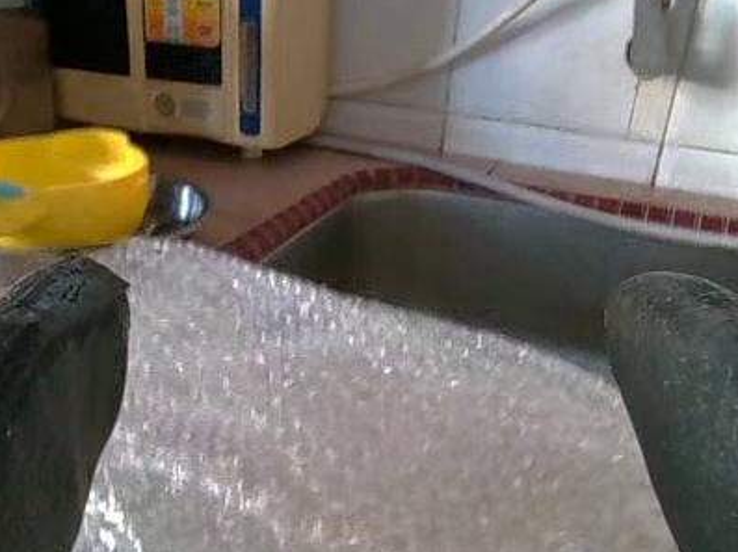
At what distance from the camera does the spot at pixel (x=359, y=517) appear? I need it in inches. Return JSON.
Answer: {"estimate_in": 8.5}
Estimate how far from the lens the spot at pixel (x=43, y=26) is. I need it in inches. Return JSON.
Answer: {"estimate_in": 23.8}
Compute the depth of the spot at pixel (x=8, y=190) in camera coordinates. I need it in inches. Return JSON.
Answer: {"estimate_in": 13.6}
